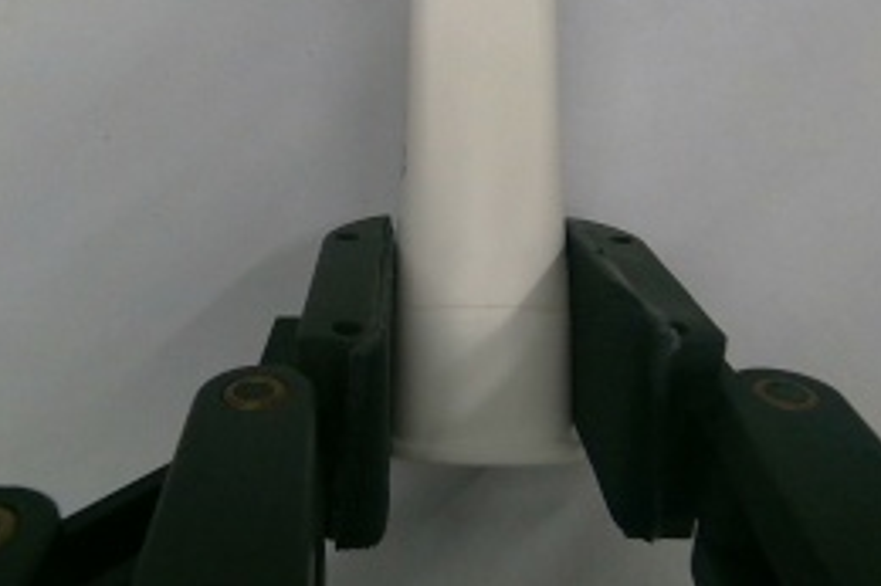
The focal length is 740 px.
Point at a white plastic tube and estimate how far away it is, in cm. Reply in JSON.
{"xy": [482, 394], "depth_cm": 8.3}
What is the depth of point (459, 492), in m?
0.111
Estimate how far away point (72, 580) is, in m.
0.060
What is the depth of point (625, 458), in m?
0.077
